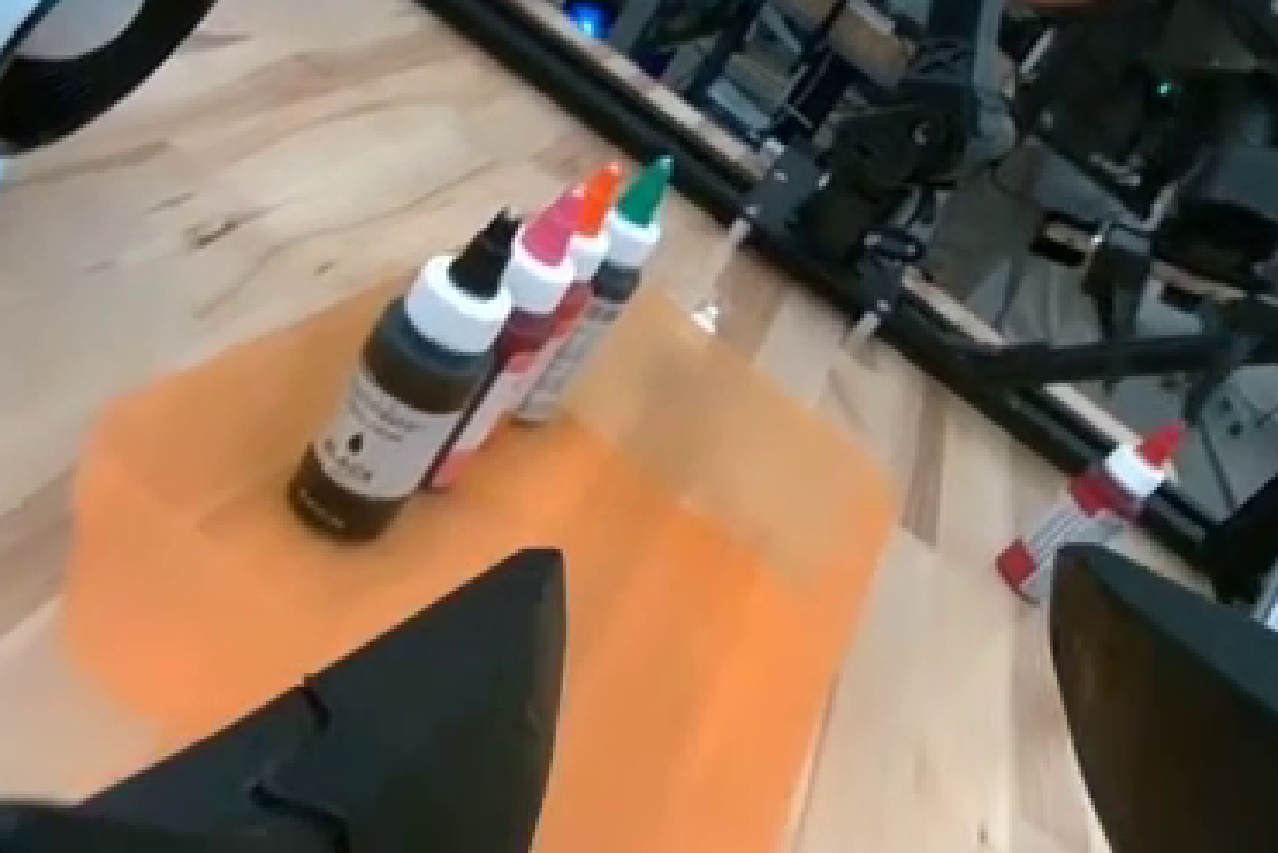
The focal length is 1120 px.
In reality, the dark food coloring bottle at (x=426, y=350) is 3.3 cm wide.
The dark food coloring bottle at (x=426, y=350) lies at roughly 32.4 cm from the camera.
